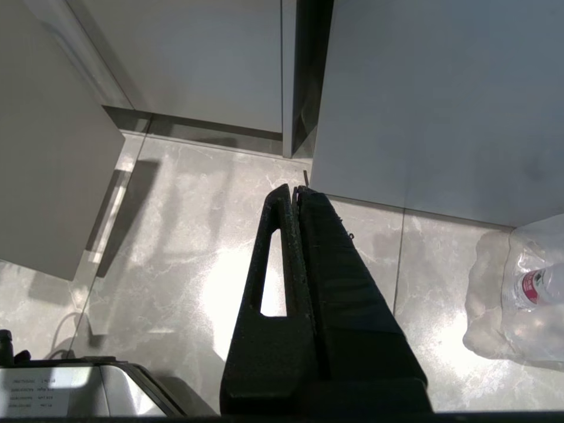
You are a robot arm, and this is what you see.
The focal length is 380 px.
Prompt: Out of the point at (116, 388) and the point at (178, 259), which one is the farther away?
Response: the point at (178, 259)

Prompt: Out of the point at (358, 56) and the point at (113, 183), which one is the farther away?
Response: the point at (113, 183)

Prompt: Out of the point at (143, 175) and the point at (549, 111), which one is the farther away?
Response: the point at (143, 175)

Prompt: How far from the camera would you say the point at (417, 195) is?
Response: 0.698 meters

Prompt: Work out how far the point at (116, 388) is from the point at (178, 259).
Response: 0.326 meters

